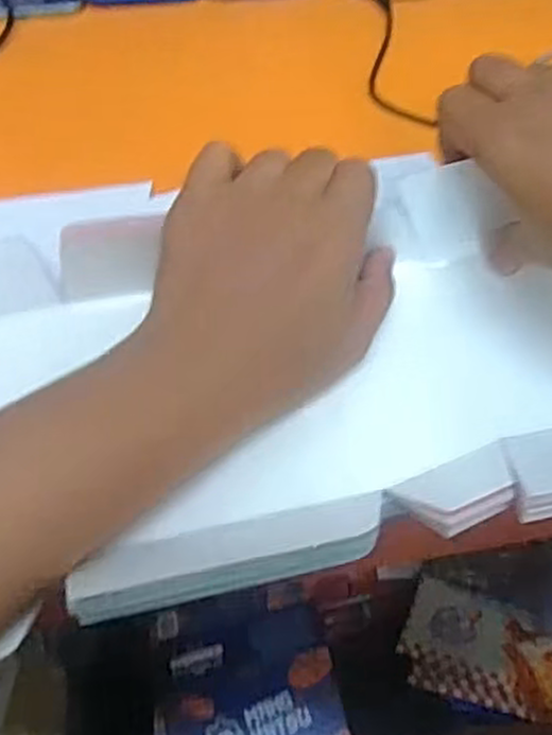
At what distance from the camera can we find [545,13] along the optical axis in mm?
482

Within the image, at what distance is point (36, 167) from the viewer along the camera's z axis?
442 mm

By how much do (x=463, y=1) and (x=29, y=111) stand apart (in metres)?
0.285

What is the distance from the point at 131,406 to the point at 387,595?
2.526 feet

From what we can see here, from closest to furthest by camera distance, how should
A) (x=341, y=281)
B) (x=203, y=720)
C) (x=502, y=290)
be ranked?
(x=341, y=281) → (x=502, y=290) → (x=203, y=720)

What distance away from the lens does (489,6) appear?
48.5 cm

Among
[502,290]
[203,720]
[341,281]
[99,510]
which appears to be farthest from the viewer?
[203,720]

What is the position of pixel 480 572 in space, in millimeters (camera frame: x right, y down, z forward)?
(249, 244, 973)

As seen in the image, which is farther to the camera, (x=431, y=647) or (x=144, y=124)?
(x=431, y=647)

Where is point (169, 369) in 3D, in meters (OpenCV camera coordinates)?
(-0.036, 0.000, 0.277)

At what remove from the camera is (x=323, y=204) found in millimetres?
296

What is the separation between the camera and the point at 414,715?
0.936 meters

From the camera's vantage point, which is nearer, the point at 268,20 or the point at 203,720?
the point at 268,20

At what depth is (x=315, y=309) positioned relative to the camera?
0.290 m

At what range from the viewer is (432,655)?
0.885 metres

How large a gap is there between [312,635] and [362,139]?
637mm

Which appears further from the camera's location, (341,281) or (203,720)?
(203,720)

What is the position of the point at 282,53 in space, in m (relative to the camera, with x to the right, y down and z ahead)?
(0.004, -0.193, 0.466)

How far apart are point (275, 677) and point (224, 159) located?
0.712m

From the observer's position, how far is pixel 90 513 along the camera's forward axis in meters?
0.261

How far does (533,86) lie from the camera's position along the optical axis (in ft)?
0.880

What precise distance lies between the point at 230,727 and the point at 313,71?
67.9 cm

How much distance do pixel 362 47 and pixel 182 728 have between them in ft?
2.307
